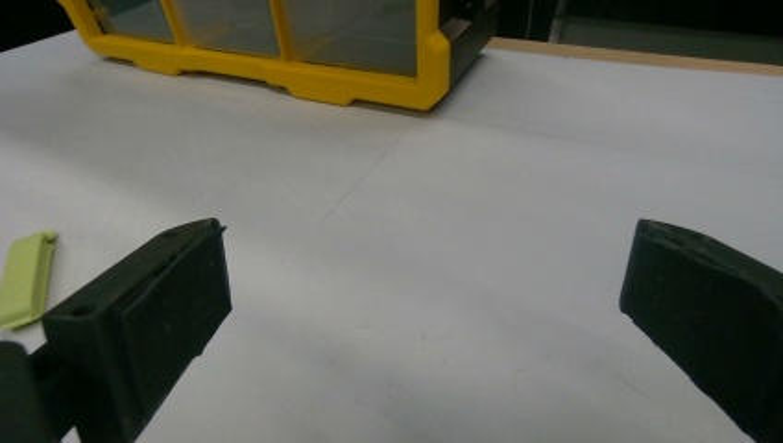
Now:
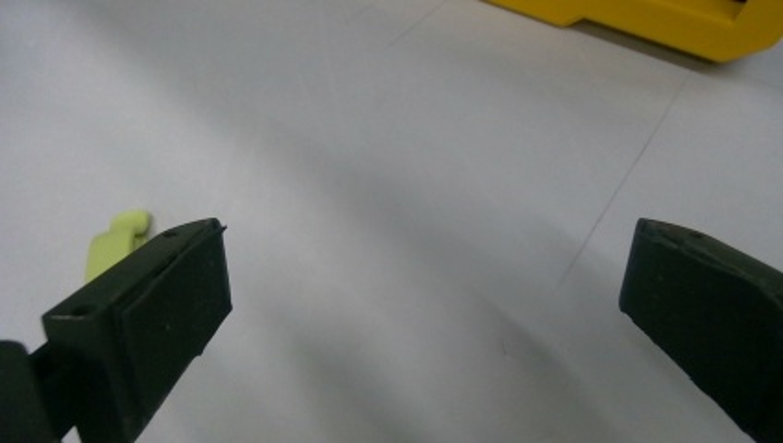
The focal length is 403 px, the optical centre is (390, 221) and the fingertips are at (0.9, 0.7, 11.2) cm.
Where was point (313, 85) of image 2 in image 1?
[180, 153]
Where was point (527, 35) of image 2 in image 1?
[324, 113]
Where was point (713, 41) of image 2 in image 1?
[414, 99]
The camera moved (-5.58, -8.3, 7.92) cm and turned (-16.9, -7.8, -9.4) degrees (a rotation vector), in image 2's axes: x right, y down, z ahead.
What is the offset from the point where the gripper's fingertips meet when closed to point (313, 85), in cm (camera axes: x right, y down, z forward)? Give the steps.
Match in image 1: (180, 153)
Lens distortion: small
Corrected for the turn = (180, 153) rotated by (16.9, 7.8, 9.4) degrees = (251, -3)
Shift in y = -3 - 85 = -88 px
Pixels from centre = -3 - 221 = -224 px
Depth = (focal length * move down - pixels from centre * move ahead) / shift = (403 * (-8.3) - (-224) * 7.92) / (-88) = (-3344.9 - (-1774.08)) / (-88) = -1570.82 / (-88) = 17.9 cm
Right of the camera = (x - centre x) * depth / focal length = (313 - 390) * 17.9 / 403 = -3.4 cm
Down from the camera = (y - centre y) * depth / focal length = (85 - 221) * 17.9 / 403 = -6.0 cm
Offset = (right, down, depth) - fingertips = (-3.4, -6.0, 17.9) - (0.9, 0.7, 11.2) = (-4.3, -6.7, 6.7) cm
Would closing now pinch that exact spot? no
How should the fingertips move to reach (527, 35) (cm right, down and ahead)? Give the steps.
Match in image 1: (324, 113)
Lens distortion: small
Corrected for the turn = (324, 113) rotated by (16.9, 7.8, 9.4) degrees = (406, -34)
Shift in x = 406 - 527 = -121 px
Pixels from centre = 406 - 390 = 16 px
Depth = (focal length * move right - pixels from centre * move ahead) / shift = (403 * (-5.58) - 16 * 7.92) / (-121) = (-2248.74 - 126.72) / (-121) = -2375.46 / (-121) = 19.6 cm
Right of the camera = (x - centre x) * depth / focal length = (527 - 390) * 19.6 / 403 = 6.7 cm
Down from the camera = (y - centre y) * depth / focal length = (35 - 221) * 19.6 / 403 = -9.0 cm
Offset = (right, down, depth) - fingertips = (6.7, -9.0, 19.6) - (0.9, 0.7, 11.2) = (5.8, -9.7, 8.4) cm
Would closing now pinch that exact spot? no
